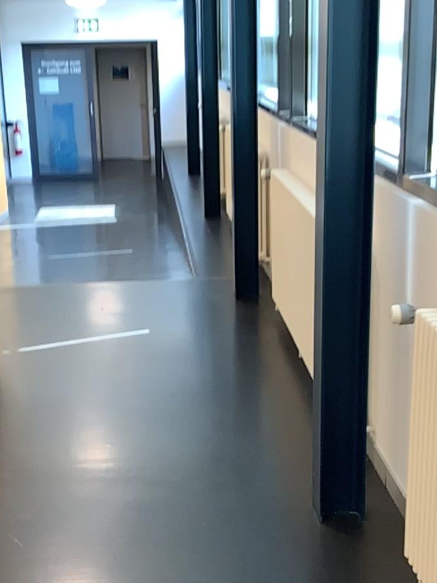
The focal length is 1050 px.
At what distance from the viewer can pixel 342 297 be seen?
12.8 feet

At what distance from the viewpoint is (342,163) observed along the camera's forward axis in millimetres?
3977

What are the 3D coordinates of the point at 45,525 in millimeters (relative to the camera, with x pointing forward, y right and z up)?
(3489, -580, -785)

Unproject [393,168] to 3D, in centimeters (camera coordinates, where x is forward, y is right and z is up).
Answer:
(320, 52, 37)

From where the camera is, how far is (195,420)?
443 cm

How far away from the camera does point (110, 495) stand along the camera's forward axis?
12.2 ft

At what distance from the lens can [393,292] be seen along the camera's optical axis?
11.7 ft

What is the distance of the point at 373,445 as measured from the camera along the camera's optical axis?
3.96m

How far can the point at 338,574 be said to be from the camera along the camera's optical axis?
314 cm

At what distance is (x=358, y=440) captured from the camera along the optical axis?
380cm

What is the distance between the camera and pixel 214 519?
351 centimetres
